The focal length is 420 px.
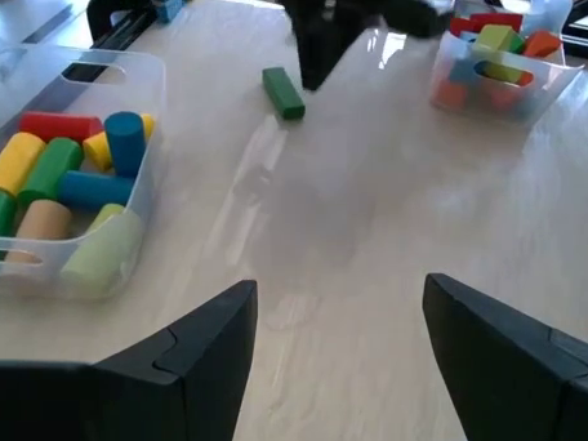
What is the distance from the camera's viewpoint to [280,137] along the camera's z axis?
16.59 inches

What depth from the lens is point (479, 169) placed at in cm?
41.8

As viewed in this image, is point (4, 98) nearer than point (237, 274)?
No

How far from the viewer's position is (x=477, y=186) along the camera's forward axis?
1.324ft

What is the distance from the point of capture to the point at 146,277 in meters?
0.308

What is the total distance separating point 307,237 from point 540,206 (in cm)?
22.8

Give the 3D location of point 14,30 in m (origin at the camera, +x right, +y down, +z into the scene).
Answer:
(-1.417, -0.965, 2.085)

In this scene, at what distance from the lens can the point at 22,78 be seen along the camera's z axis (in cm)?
38.3

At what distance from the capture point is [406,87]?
0.499 m

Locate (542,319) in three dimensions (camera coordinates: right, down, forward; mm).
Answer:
(189, 75, 318)

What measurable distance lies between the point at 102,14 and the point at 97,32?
2.2 centimetres

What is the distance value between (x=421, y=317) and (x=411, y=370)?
4.2 cm

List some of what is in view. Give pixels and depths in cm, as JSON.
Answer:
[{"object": "loose green bar block", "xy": [284, 93], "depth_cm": 44.2}]

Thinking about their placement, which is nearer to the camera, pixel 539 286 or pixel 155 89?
pixel 539 286

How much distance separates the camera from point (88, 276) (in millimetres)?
268

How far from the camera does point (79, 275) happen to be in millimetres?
264

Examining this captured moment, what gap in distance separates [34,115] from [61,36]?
2148 mm

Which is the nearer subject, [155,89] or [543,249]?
[543,249]
